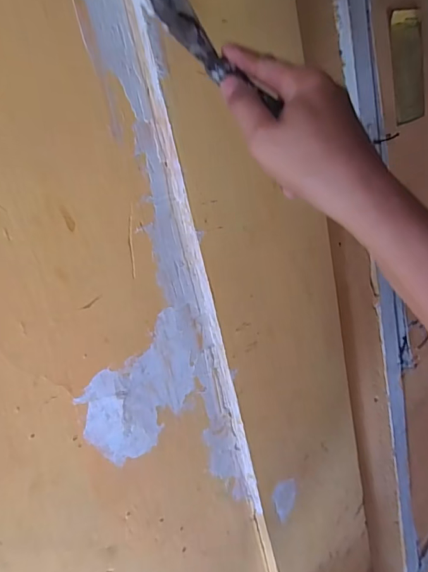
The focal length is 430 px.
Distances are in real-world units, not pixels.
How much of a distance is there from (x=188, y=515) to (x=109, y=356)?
8.54 inches

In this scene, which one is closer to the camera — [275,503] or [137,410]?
[137,410]

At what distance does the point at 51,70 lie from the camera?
312 millimetres

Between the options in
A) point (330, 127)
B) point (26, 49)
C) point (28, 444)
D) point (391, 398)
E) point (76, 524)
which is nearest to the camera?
point (330, 127)

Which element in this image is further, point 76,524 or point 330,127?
point 76,524

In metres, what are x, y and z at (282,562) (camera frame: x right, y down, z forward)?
(0.090, 0.358, 0.569)

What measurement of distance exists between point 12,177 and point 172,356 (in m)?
0.217

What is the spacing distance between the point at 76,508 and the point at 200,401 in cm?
15.0

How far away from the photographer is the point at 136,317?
1.283 feet

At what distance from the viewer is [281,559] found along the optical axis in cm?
56.8

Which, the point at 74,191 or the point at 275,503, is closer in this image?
the point at 74,191

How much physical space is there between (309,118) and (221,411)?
33.3 centimetres

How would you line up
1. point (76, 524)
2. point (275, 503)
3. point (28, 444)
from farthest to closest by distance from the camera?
point (275, 503), point (76, 524), point (28, 444)

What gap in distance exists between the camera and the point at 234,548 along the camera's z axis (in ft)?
1.750

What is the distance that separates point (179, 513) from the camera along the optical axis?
46.3 centimetres

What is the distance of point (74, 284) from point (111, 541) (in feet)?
0.803

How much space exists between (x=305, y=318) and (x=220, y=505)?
0.782 feet

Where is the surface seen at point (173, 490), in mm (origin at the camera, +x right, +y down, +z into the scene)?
(-42, 211, 452)

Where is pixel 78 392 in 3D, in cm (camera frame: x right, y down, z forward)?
(-11.4, 8.9, 36.2)

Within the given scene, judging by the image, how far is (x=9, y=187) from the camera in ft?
1.000

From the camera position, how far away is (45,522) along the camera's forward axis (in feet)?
1.174

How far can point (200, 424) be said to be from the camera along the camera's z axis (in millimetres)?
464

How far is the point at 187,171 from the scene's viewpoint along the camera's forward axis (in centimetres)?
39.2
